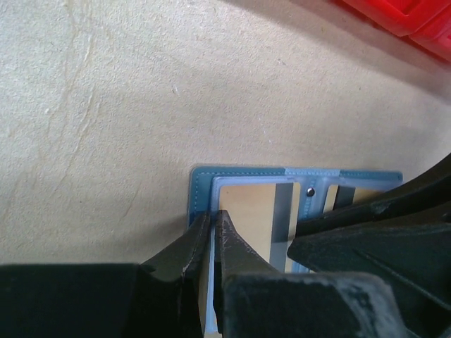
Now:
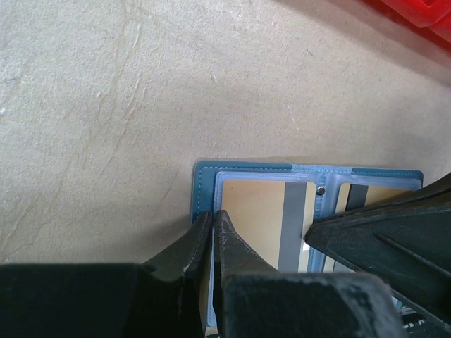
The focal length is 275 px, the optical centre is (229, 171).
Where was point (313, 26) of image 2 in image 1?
[286, 34]
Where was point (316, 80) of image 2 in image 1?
[289, 91]
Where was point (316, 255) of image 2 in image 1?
hidden
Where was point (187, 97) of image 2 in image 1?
[146, 111]
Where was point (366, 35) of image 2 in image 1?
[344, 42]
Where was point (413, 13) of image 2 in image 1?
[389, 22]
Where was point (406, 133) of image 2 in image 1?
[389, 143]
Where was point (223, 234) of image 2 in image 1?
on the gripper
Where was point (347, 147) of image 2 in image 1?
[324, 159]
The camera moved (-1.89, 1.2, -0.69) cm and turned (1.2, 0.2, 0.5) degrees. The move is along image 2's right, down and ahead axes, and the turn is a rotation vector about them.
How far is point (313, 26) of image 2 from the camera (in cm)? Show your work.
In image 1: (286, 34)
Lens distortion: small
Without the rotation = (286, 34) rotated by (-1.2, -0.2, -0.5) degrees = (283, 41)
Disparity in x = 283 − 313 = -30 px
Pixels from centre = 283 − 229 = 54 px
Depth = (focal length × move right − pixels from centre × move ahead) ÷ disparity = (275 × (-1.89) − 54 × (-0.69)) ÷ (-30) = (-519.75 − (-37.26)) ÷ (-30) = -482.49 ÷ (-30) = 16.1 cm
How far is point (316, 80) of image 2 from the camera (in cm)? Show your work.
In image 1: (289, 91)
Lens distortion: small
Without the rotation = (289, 91) rotated by (-1.2, -0.2, -0.5) degrees = (287, 97)
Disparity in x = 287 − 316 = -29 px
Pixels from centre = 287 − 229 = 58 px
Depth = (focal length × move right − pixels from centre × move ahead) ÷ disparity = (275 × (-1.89) − 58 × (-0.69)) ÷ (-29) = (-519.75 − (-40.02)) ÷ (-29) = -479.73 ÷ (-29) = 16.5 cm
